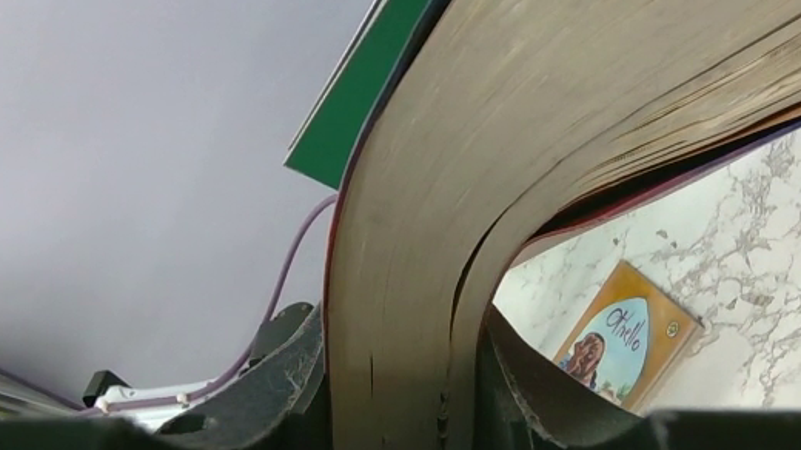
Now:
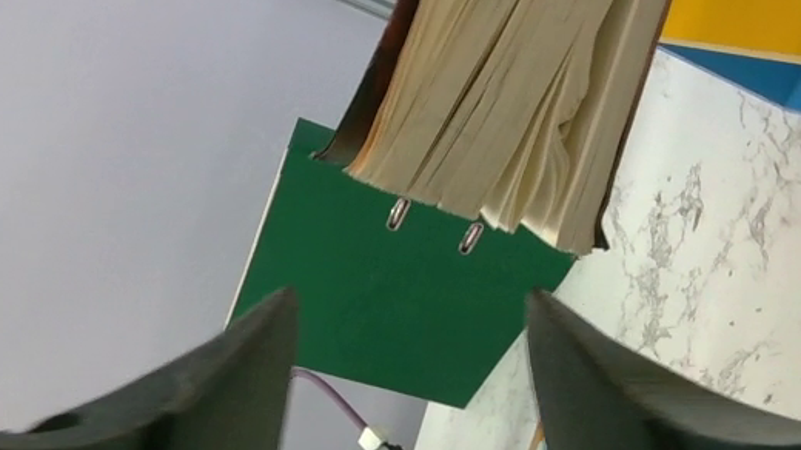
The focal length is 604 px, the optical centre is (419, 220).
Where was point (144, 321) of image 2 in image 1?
[200, 125]
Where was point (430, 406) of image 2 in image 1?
hidden
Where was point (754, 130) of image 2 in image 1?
out of view
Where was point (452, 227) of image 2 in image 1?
hidden
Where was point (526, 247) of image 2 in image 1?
hidden
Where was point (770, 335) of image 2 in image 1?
out of view
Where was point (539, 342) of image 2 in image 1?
on the gripper
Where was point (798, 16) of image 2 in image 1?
out of view
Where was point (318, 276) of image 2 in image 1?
hidden
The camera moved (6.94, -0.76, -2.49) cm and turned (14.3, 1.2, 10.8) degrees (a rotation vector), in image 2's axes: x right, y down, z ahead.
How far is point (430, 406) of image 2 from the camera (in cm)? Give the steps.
In image 1: hidden, so can't triangulate
Estimated depth ≈ 87.8 cm
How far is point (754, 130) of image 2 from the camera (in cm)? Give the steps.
In image 1: out of view, so can't triangulate
Estimated depth ≈ 45.7 cm
